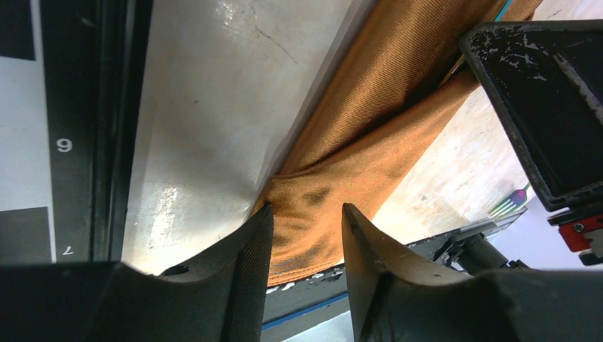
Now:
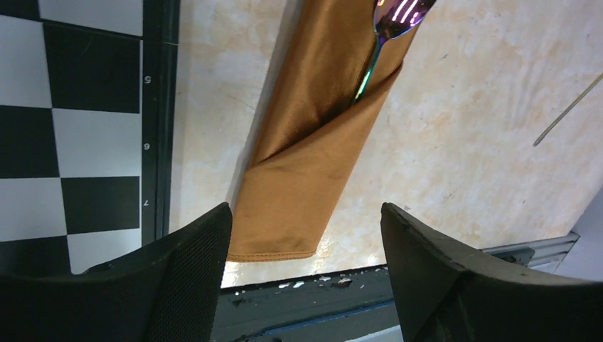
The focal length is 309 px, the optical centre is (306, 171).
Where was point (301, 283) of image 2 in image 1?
[292, 285]
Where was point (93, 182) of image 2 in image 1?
out of view
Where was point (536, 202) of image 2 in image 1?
[519, 184]
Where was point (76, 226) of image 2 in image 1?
out of view
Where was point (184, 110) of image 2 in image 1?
[160, 50]
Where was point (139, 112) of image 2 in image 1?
[35, 58]
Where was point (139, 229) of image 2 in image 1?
hidden
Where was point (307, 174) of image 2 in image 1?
[352, 176]
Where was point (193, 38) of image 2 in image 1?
out of view
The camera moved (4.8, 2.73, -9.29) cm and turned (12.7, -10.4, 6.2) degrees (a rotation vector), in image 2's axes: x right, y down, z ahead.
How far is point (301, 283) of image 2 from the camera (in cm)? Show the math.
Same point in image 1: (292, 285)
Lens distortion: small
Without the rotation = (292, 285) rotated by (-12.7, 10.4, -6.2) degrees = (368, 371)
Shift in y = 371 - 283 = 88 px
Pixels from centre = 371 - 171 = 200 px
Depth = (focal length × move down - pixels from centre × move ahead) / shift = (309 × 2.73 - 200 × (-9.29)) / 88 = (843.57 - (-1858)) / 88 = 2701.57 / 88 = 30.7 cm
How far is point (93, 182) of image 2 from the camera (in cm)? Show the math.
Same point in image 1: out of view, so can't triangulate
Depth by eye ≈ 15.9 cm
